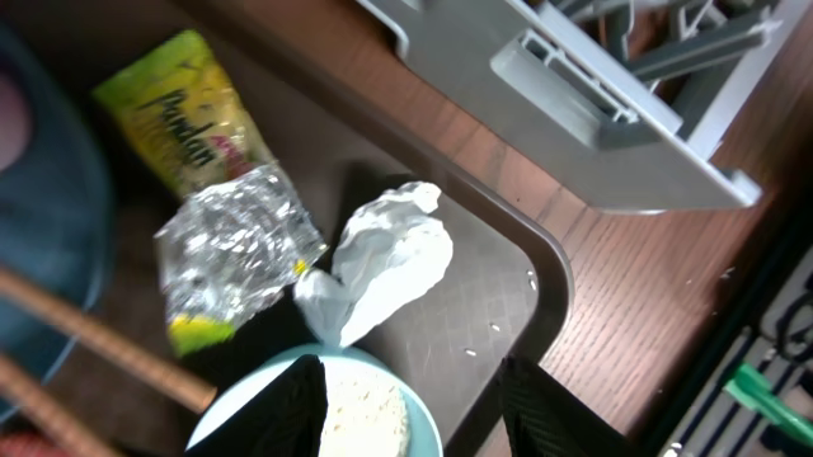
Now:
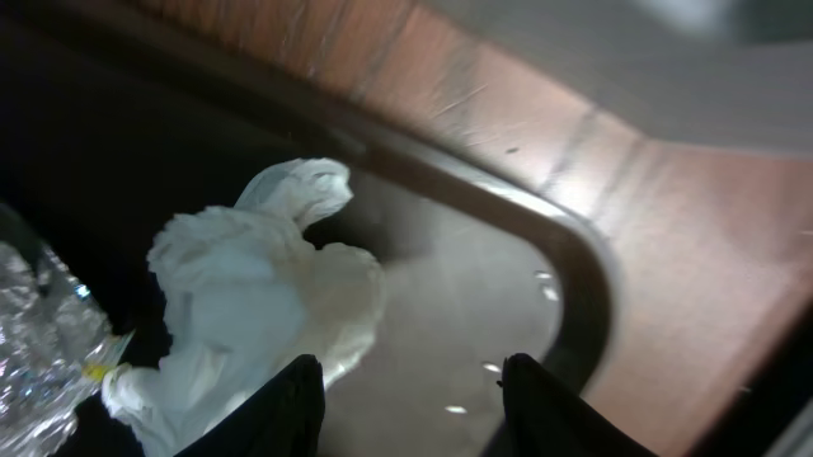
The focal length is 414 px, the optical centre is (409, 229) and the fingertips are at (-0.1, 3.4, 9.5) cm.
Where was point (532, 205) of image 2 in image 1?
[532, 227]
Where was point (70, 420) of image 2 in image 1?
[279, 293]
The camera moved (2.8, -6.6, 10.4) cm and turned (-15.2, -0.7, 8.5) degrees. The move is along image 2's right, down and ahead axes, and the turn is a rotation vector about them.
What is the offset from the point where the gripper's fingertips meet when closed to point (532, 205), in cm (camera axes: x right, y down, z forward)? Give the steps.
In image 1: (532, 227)
Lens distortion: small
Corrected for the turn = (532, 227) rotated by (15.2, 0.7, -8.5) degrees = (533, 95)
Disparity in y = 95 - 205 = -110 px
Pixels from centre = 95 - 229 = -134 px
Depth = (focal length * move down - pixels from centre * move ahead) / disparity = (414 * (-6.6) - (-134) * 10.4) / (-110) = (-2732.4 - (-1393.6)) / (-110) = -1338.8 / (-110) = 12.2 cm
Right of the camera = (x - centre x) * depth / focal length = (532 - 409) * 12.2 / 414 = 3.6 cm
Down from the camera = (y - centre y) * depth / focal length = (205 - 229) * 12.2 / 414 = -0.7 cm
From the fingertips = (right, down, depth) - fingertips = (3.6, -0.7, 12.2) - (-0.1, 3.4, 9.5) = (3.7, -4.1, 2.7) cm
Between the fingers? no
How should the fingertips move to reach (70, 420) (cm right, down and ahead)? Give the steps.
In image 1: (279, 293)
Lens distortion: small
Corrected for the turn = (279, 293) rotated by (15.2, 0.7, -8.5) degrees = (289, 201)
Disparity in x = 289 - 70 = 219 px
Pixels from centre = 289 - 409 = -120 px
Depth = (focal length * move right - pixels from centre * move ahead) / disparity = (414 * 2.8 - (-120) * 10.4) / 219 = (1159.2 - (-1248)) / 219 = 2407.2 / 219 = 11.0 cm
Right of the camera: about -9.1 cm
Down from the camera: about 5.2 cm
From the fingertips = (right, down, depth) - fingertips = (-9.1, 5.2, 11.0) - (-0.1, 3.4, 9.5) = (-9.0, 1.8, 1.5) cm
Between the fingers? no
